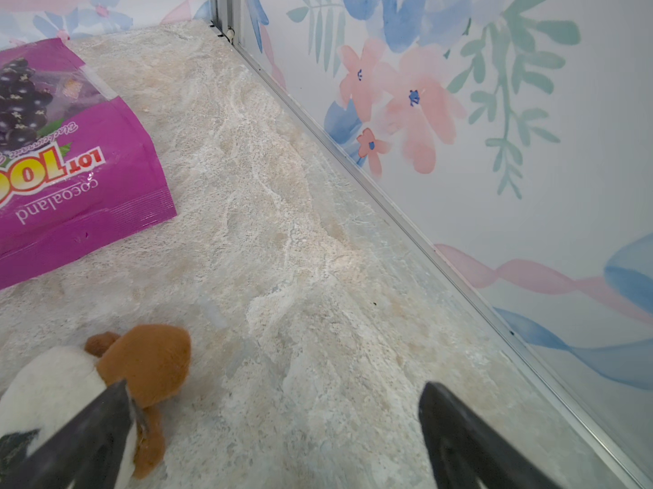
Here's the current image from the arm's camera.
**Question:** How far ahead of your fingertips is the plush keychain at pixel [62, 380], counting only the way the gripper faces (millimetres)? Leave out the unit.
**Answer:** 37

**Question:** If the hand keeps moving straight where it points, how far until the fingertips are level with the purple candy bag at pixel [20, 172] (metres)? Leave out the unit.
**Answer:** 0.108

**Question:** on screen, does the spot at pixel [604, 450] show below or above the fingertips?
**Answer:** below

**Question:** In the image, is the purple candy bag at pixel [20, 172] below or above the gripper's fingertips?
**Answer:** above

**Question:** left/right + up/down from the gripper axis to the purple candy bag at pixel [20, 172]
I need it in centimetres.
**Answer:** left: 15.4; up: 3.6

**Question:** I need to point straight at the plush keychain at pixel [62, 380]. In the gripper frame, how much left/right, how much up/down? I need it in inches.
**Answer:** left: 4.2; down: 1.5

